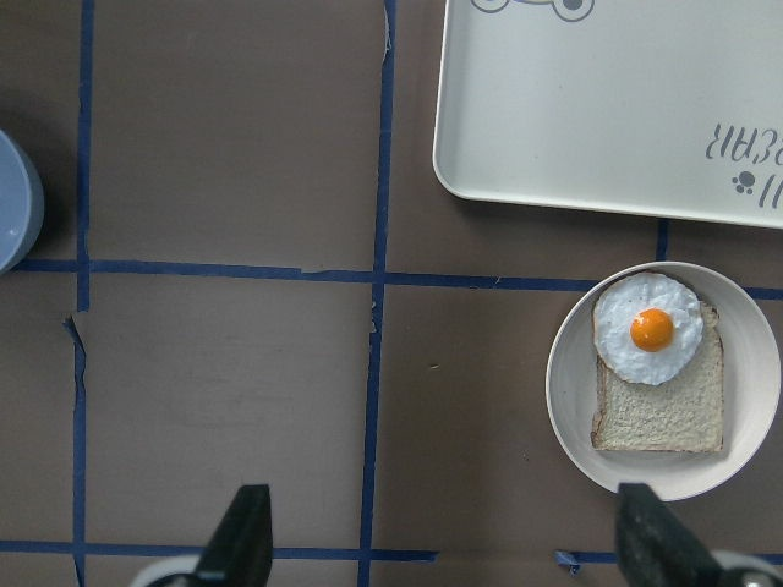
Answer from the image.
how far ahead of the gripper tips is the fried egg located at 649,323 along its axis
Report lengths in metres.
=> 0.293 metres
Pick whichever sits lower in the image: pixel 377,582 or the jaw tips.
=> pixel 377,582
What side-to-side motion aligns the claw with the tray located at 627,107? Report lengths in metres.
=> 0.178 metres to the right
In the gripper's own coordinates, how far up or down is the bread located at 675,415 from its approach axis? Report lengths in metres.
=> 0.077 metres down
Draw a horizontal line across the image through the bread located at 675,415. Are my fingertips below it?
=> yes
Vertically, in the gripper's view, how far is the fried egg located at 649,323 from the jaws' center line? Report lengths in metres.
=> 0.003 metres up
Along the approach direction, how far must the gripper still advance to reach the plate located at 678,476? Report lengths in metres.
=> 0.309 metres
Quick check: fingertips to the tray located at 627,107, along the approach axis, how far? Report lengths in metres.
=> 0.336 metres
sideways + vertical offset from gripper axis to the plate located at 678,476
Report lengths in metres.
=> 0.225 metres to the right; 0.131 metres down
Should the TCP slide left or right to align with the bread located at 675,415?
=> right
